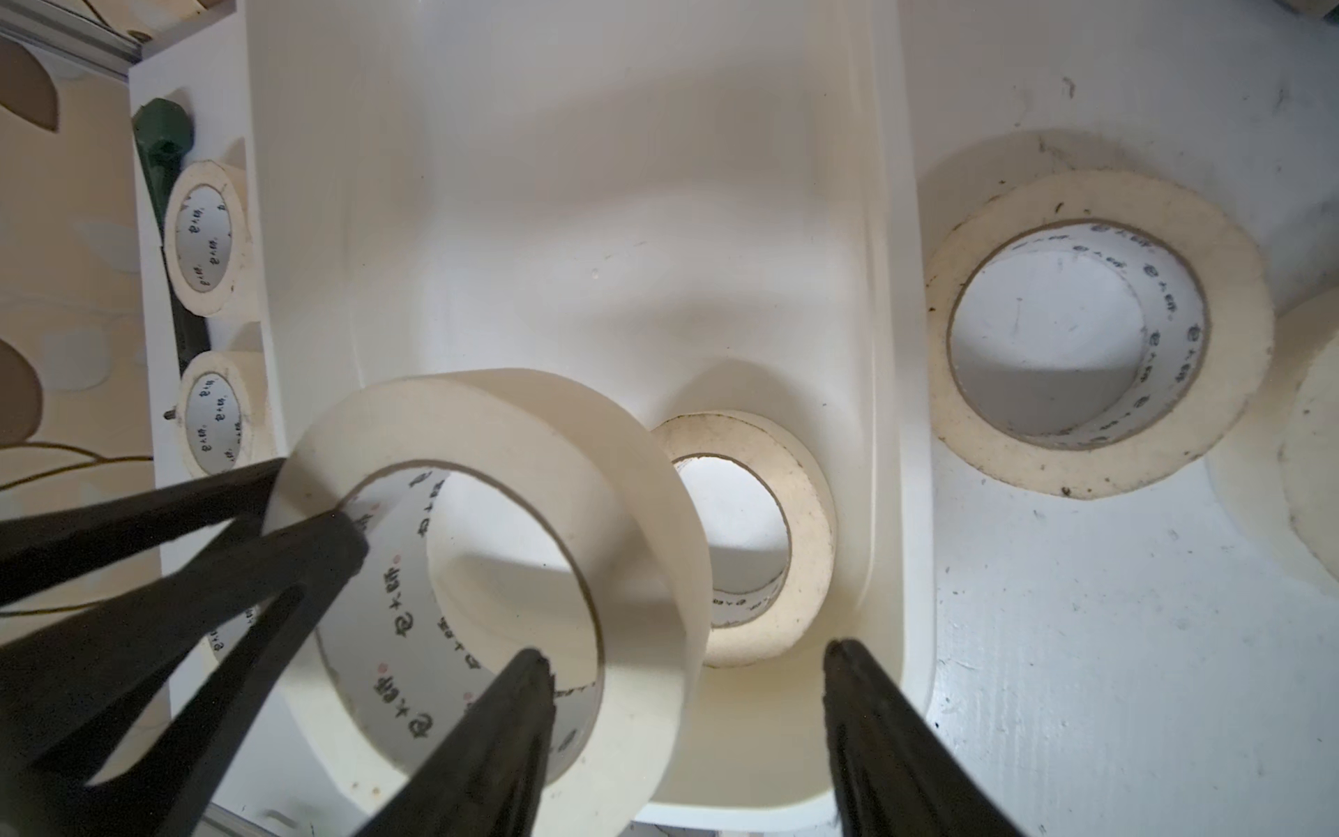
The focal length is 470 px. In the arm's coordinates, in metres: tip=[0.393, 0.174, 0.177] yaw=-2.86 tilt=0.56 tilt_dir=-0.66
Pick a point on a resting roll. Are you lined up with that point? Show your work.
Resting roll: pixel (807, 507)
Where the gripper would land: (698, 648)
Error right in the picture ≈ 0.013 m
Error up in the picture ≈ 0.009 m
Picture right, in the arm's axes = (cos(yaw), sin(yaw)) = (cos(-2.86), sin(-2.86)) = (-0.961, -0.278)
Picture up, in the arm's axes = (-sin(yaw), cos(yaw)) = (0.278, -0.961)
Move = error right × picture right + error up × picture up = 0.013 × (-0.961, -0.278) + 0.009 × (0.278, -0.961) = (-0.010, -0.012) m
Target = tip + move = (0.393, 0.174) + (-0.010, -0.012) = (0.383, 0.162) m
Distance to move = √((-0.010)² + (-0.012)²) = 0.016 m
Lined up (within 0.02 m)? 0.016 < 0.02, so yes
